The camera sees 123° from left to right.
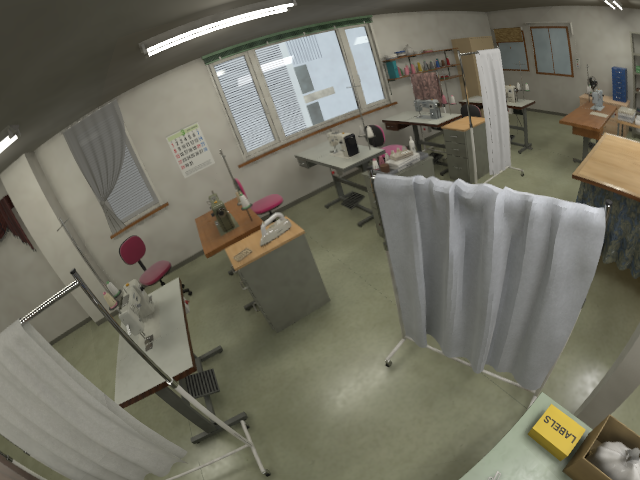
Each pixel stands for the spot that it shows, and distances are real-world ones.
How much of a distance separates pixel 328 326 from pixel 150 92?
326.5 cm

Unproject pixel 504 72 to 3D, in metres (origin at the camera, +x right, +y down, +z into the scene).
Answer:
(4.311, -3.914, 5.287)

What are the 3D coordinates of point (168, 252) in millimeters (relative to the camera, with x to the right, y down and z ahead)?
(-2051, 169, 3691)

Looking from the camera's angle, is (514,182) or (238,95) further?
(238,95)

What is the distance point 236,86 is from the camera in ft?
14.189

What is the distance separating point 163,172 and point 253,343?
2413 millimetres

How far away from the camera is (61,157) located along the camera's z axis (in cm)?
257.3

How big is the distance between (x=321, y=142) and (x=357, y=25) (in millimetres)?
1993

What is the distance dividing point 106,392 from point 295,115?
4979mm

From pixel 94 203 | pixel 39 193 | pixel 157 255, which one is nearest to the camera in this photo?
pixel 39 193

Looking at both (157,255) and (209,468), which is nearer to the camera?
(209,468)

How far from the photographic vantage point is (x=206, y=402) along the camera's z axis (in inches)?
71.31

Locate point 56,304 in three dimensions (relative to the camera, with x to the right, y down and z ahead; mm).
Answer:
(-3783, 926, 3044)

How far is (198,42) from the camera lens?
7.346ft

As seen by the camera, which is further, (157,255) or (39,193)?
(157,255)

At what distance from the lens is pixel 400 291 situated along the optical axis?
4.984 ft

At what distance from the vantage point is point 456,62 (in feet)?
15.576

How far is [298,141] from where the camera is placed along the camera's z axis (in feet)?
13.001

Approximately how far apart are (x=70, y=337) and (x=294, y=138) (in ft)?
14.656

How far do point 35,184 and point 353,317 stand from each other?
12.307 ft

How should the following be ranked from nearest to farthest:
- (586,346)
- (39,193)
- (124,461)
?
(124,461)
(586,346)
(39,193)

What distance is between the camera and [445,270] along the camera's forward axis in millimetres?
1177

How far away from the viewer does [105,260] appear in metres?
3.278
